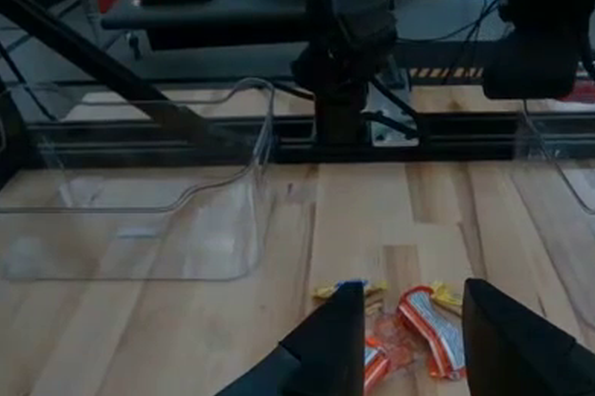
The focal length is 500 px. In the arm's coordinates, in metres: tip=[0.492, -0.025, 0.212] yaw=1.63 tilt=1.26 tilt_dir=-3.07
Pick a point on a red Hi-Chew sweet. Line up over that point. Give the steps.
Red Hi-Chew sweet: pixel (439, 332)
Going straight down, the gripper lands: below the image
Offset right in the image: about 0.043 m
Offset up in the image: about 0.146 m
Image right, in the arm's axes = (cos(yaw), sin(yaw)) = (cos(1.63), sin(1.63)) = (-0.059, 0.998)
Image up, in the arm's axes = (-sin(yaw), cos(yaw)) = (-0.998, -0.059)
Move = offset right * image right + offset up * image up = 0.043 * (-0.059, 0.998) + 0.146 * (-0.998, -0.059) = (-0.148, 0.034) m
New position = tip + move = (0.492, -0.025) + (-0.148, 0.034) = (0.344, 0.009) m
Length of the move = sqrt((-0.148)^2 + 0.034^2) = 0.152 m
Lined up before moving (within 0.02 m)? 0.152 >= 0.02, so no
